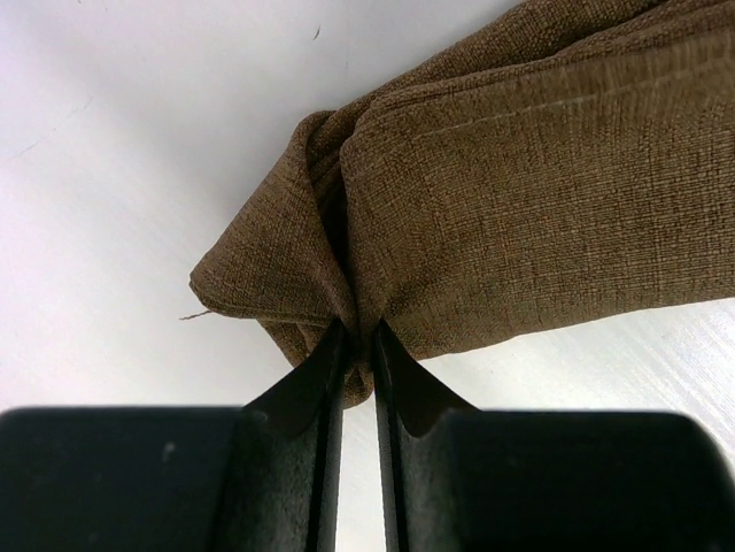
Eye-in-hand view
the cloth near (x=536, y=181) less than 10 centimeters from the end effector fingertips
yes
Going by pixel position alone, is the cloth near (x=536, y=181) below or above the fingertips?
above
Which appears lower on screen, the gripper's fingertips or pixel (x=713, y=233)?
the gripper's fingertips
